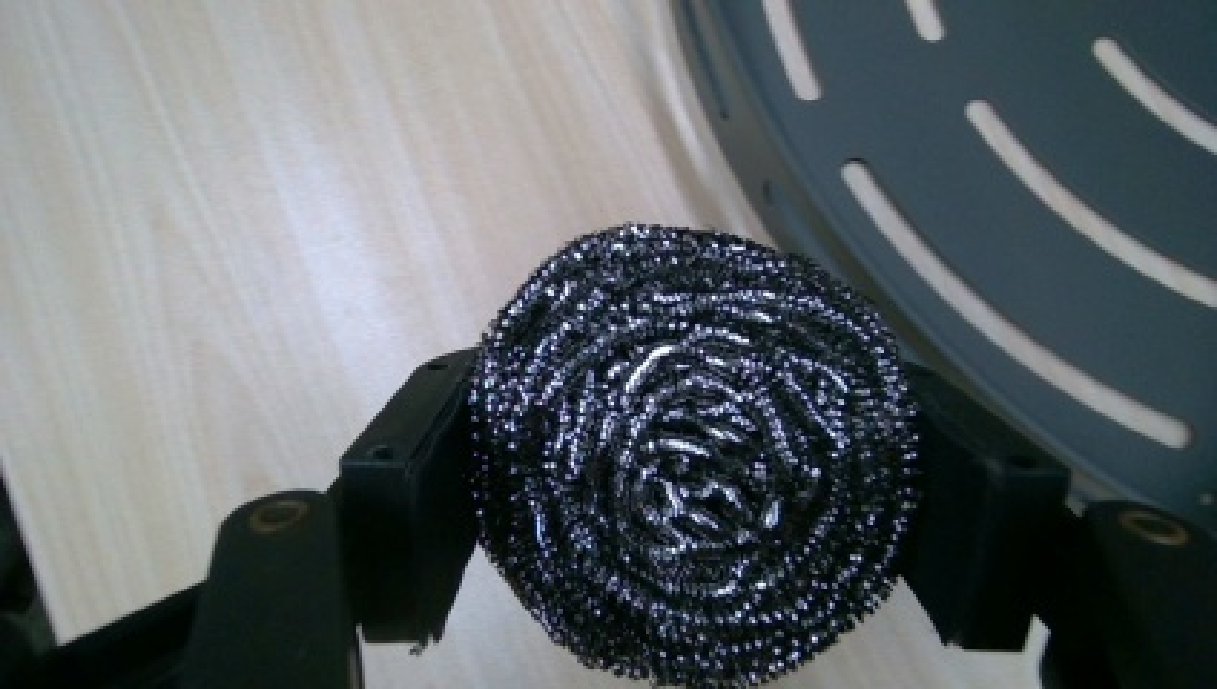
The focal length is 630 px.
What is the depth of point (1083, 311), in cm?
17.2
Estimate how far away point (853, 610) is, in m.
0.07
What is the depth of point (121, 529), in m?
0.18
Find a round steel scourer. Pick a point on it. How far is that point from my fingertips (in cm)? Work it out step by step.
Where the fingertips would meet: pixel (656, 380), depth: about 11.2 cm
Round steel scourer: pixel (696, 443), depth: about 6.2 cm
Ahead = object depth - fingertip depth = 6.2 - 11.2 = -5.0 cm
Right of the fingertips: about 0.0 cm
Down from the fingertips: about 0.3 cm
Total distance = sqrt(ahead^2 + right^2 + down^2) = sqrt((-5.0)^2 + 0.0^2 + 0.3^2) = 5.0 cm
